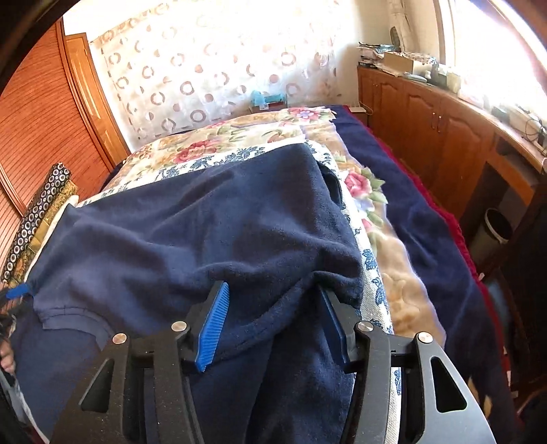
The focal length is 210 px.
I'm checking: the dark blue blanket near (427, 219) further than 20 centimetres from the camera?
Yes.

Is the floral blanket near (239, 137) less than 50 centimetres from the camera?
No.

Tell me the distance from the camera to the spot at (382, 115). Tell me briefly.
Somewhere near 130.8 centimetres.

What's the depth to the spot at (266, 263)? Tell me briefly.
That's 12.0 centimetres.

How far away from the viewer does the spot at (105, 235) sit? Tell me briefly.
I'd say 17.5 centimetres.

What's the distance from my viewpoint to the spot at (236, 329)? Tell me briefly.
10.7 centimetres, roughly.

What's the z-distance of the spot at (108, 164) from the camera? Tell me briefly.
I'd estimate 100.0 centimetres.

